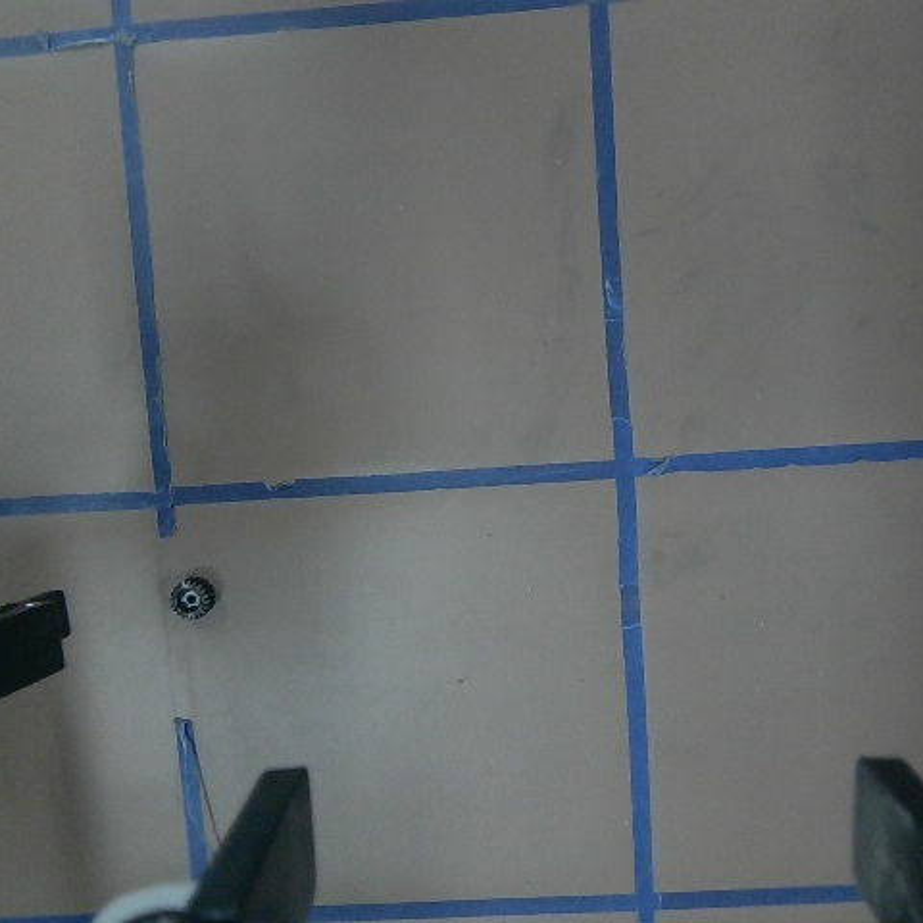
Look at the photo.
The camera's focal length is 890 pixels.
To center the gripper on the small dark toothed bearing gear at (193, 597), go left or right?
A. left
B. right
A.
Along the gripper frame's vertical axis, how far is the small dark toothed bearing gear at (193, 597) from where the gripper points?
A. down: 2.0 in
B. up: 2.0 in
A.
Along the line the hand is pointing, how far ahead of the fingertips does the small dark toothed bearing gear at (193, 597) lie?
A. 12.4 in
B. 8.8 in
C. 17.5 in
A.
